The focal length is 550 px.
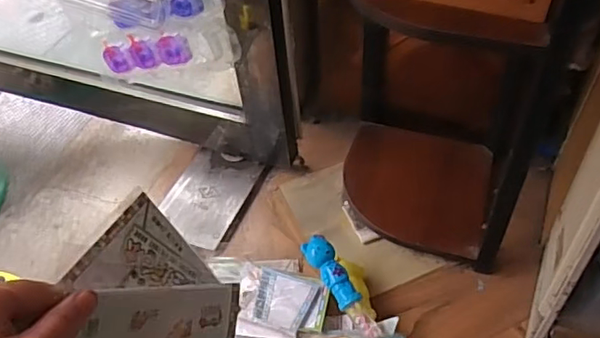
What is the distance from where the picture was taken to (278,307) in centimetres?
74.9

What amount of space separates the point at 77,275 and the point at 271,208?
0.561 meters

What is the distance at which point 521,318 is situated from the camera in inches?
29.31

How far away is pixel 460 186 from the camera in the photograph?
2.892 feet

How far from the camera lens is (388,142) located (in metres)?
0.943

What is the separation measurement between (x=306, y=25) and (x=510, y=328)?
579mm

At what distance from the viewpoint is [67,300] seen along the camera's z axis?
1.101ft

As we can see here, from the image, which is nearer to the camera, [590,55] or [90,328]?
[90,328]

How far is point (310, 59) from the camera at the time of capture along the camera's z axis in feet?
3.200

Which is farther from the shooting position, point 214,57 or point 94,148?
point 94,148

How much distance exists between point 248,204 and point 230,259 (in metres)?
0.107

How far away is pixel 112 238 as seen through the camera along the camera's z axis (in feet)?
1.264

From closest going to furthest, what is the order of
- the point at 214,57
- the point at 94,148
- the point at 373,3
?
the point at 373,3, the point at 214,57, the point at 94,148

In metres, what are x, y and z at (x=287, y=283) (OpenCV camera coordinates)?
(-0.017, 0.164, 0.779)

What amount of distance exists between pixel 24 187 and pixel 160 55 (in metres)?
0.451

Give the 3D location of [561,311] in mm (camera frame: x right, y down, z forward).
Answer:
(316, 172, 630)

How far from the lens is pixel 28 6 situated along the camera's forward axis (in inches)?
55.24

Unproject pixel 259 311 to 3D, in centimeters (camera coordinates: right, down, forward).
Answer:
(-5.3, 19.5, 74.4)

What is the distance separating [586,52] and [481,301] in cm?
40.9

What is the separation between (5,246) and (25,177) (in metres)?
0.184

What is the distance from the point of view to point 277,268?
819mm

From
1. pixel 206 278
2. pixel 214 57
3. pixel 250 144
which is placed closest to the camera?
pixel 206 278
